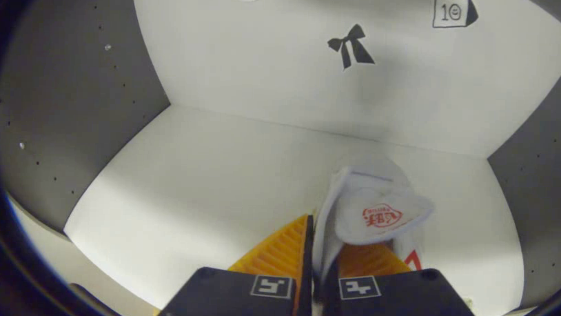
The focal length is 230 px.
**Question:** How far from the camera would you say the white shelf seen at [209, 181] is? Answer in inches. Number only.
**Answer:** 9

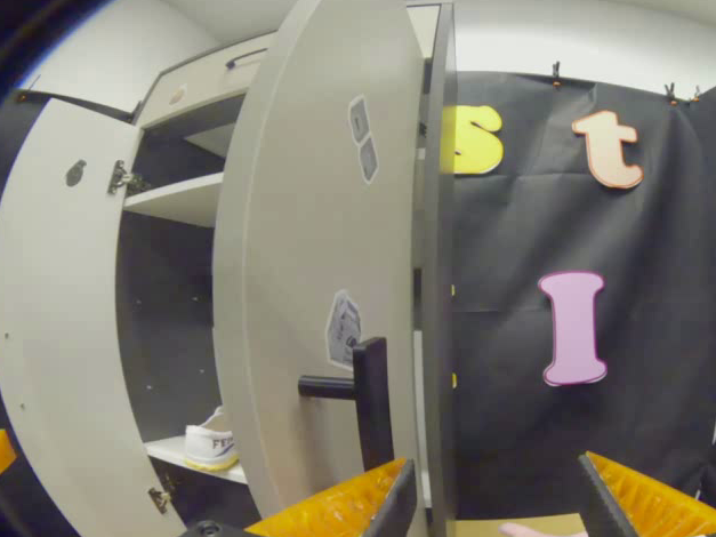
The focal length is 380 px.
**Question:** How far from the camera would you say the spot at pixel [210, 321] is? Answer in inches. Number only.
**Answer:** 30

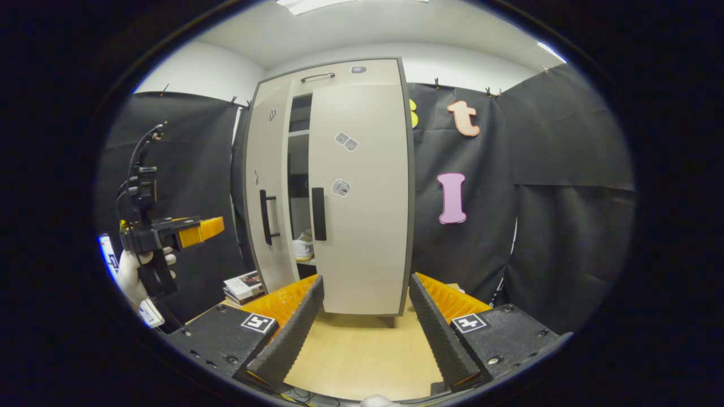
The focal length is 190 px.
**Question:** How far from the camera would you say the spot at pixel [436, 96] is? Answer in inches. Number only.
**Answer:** 34

